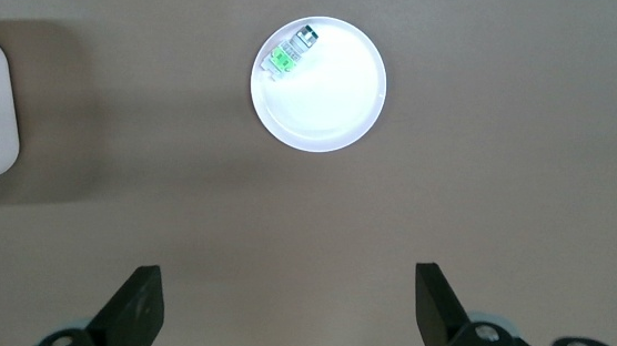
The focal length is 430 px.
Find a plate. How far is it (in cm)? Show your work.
Location: (319, 109)
Edges: (251, 84), (385, 84)
Apparent size = 385 - 251 = 134 px
Actual size ≈ 18.5 cm
Distance = focal length * actual size / apparent size = 430 * 18.5 / 134 = 59.4 cm
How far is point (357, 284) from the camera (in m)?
0.650
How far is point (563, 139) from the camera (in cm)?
62.7
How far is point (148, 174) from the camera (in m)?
0.616
